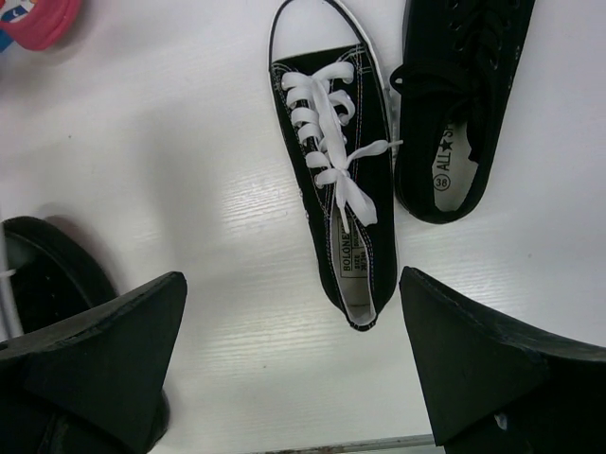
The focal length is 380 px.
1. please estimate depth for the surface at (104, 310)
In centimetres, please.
Estimated at 10.0 cm.
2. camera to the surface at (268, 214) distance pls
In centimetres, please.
Looks like 33.0 cm.
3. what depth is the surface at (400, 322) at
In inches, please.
The camera is 12.4 in from the surface at (400, 322).
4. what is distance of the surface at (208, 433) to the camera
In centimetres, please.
About 35.4 cm from the camera.
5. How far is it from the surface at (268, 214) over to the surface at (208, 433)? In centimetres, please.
Looks like 21.8 cm.
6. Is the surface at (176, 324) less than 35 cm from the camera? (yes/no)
yes
